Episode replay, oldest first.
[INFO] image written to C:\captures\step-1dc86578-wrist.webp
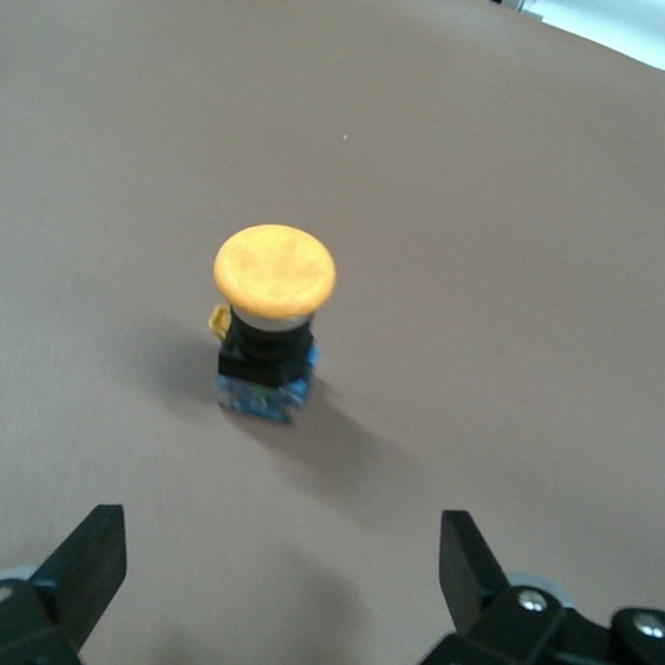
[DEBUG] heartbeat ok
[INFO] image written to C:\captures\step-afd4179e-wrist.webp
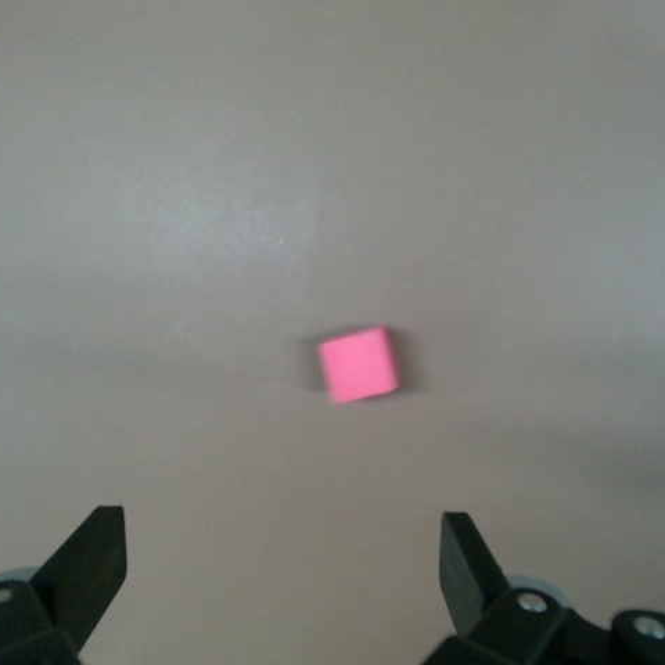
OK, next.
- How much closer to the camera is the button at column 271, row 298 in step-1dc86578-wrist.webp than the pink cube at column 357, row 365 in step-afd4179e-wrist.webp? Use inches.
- 13.1 inches
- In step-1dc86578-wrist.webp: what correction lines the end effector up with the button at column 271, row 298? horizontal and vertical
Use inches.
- 0.2 inches to the left / 2.9 inches up
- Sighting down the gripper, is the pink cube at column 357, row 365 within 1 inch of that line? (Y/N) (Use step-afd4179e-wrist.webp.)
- N
